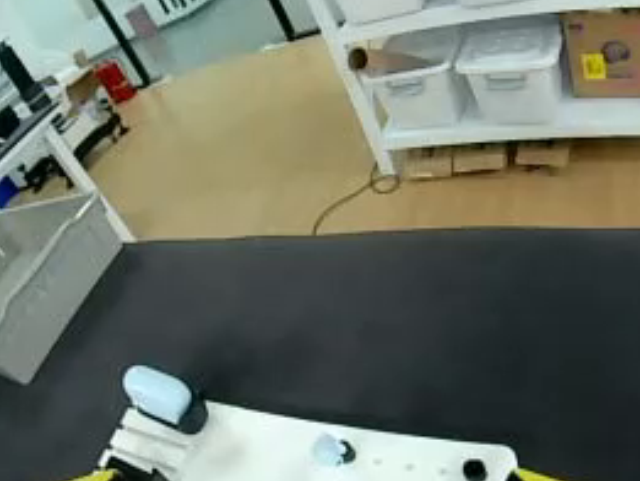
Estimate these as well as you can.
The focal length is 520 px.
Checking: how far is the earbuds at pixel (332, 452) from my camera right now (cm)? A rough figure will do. 29cm
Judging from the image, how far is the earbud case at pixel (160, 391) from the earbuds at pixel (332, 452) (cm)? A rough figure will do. 12cm
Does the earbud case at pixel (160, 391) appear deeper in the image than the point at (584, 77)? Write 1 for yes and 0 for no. 0
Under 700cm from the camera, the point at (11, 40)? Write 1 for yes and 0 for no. 1
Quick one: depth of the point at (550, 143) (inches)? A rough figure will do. 62in
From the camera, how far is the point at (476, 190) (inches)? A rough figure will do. 64in
